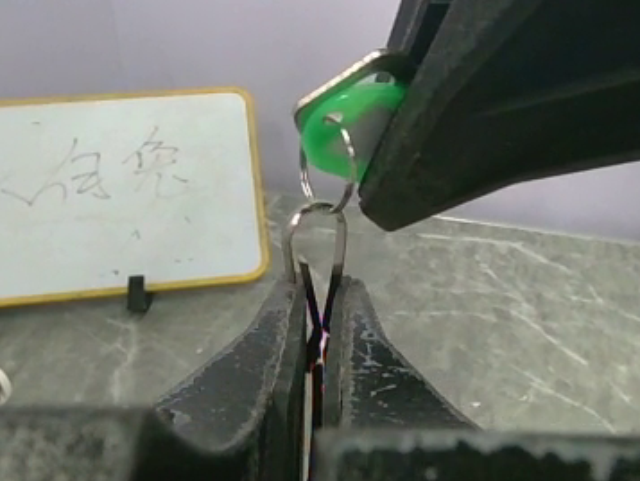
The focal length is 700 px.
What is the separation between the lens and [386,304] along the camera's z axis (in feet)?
1.998

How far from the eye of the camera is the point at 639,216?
0.718 m

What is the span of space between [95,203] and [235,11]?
277 mm

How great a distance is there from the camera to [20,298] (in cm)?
59.6

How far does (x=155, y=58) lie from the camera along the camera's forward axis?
0.840 m

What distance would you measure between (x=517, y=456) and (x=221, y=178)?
0.637m

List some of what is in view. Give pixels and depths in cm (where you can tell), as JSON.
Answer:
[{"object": "green-headed key", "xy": [343, 130], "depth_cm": 12.3}, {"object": "thin silver keyring", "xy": [320, 241]}]

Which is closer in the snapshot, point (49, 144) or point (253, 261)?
point (253, 261)

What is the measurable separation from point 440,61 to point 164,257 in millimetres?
538

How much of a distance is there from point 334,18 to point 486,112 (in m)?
0.653

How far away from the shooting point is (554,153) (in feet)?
0.408

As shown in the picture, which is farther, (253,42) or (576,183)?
(253,42)

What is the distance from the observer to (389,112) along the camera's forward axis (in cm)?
12.2

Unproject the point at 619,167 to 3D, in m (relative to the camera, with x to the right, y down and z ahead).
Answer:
(0.307, -0.074, 0.701)

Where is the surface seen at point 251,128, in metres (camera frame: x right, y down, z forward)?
(-0.066, -0.109, 0.685)

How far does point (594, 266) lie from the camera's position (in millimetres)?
640

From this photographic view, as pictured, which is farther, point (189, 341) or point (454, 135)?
point (189, 341)

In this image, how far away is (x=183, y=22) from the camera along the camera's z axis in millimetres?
802
